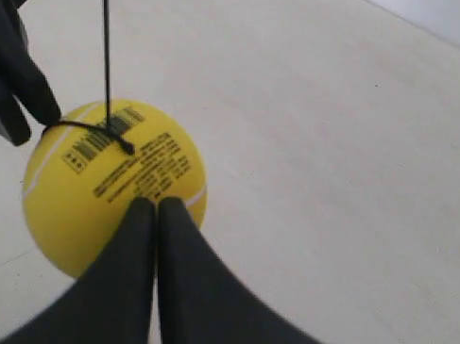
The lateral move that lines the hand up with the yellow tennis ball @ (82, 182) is 0.020 m left.
